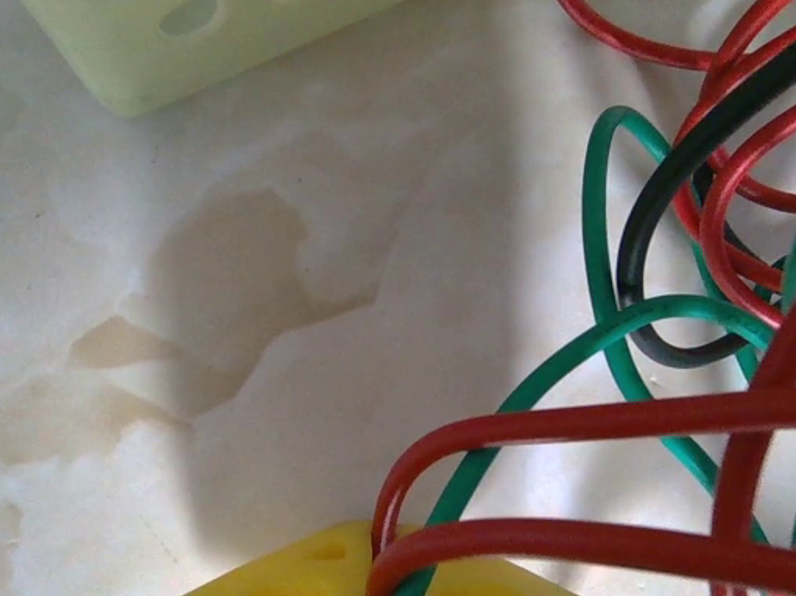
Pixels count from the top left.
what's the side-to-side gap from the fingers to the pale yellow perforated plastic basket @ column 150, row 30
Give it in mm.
28 left

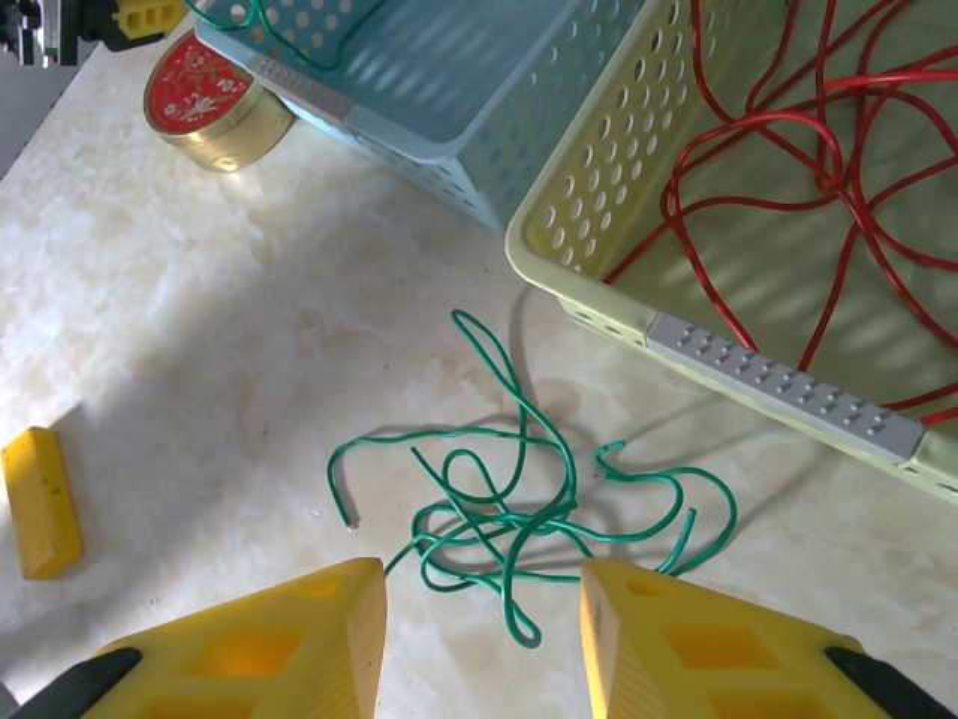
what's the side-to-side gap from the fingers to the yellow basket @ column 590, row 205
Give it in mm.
48 right

